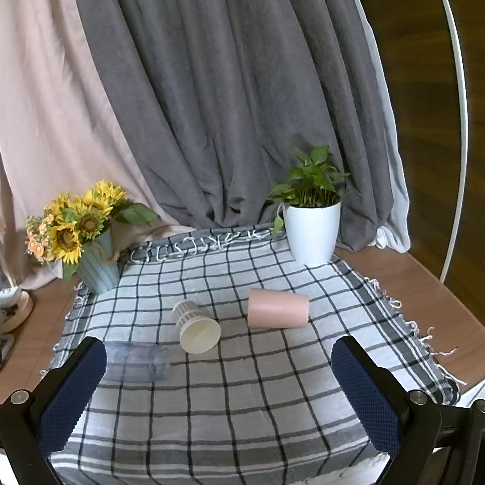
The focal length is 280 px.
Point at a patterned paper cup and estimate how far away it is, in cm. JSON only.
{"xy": [196, 327], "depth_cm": 45.0}
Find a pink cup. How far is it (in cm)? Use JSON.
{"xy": [277, 307], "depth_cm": 45.9}
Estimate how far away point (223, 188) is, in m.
0.73
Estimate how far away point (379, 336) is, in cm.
41.5
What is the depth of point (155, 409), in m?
0.38
